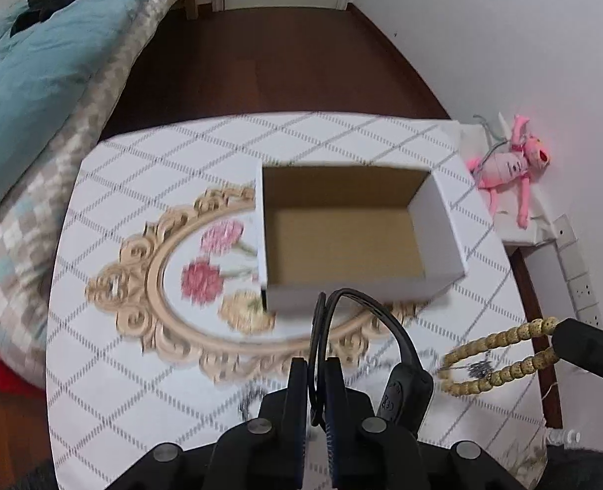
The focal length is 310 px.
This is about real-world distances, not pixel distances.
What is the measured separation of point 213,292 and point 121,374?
0.124m

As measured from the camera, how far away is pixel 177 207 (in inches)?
12.53

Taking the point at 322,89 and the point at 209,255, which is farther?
the point at 322,89

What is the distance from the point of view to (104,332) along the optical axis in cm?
24.8

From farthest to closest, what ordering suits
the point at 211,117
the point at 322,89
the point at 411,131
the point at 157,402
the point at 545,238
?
the point at 322,89, the point at 211,117, the point at 545,238, the point at 411,131, the point at 157,402

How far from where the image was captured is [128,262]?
0.283 metres

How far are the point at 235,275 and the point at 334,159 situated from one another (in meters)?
0.189

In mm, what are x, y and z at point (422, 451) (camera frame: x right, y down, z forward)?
(34, 56, 64)

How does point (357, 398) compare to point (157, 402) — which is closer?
point (357, 398)

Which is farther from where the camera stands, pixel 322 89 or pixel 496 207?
pixel 322 89

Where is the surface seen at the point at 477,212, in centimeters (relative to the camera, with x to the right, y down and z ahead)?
(23.6, -5.0, 36.1)

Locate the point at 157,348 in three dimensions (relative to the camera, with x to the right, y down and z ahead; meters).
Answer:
(-0.135, 0.091, 0.248)

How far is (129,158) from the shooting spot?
0.348m

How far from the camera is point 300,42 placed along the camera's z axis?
1.363m

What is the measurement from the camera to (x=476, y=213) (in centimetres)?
36.0

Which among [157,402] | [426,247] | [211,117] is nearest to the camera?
[157,402]

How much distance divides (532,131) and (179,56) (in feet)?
5.038

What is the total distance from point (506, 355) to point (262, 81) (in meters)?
1.263

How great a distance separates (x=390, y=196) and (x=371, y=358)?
176 mm

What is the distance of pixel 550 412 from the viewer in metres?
0.589

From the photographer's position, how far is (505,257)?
334mm

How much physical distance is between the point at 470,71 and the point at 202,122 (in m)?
0.998

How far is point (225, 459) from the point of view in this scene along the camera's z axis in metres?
0.058
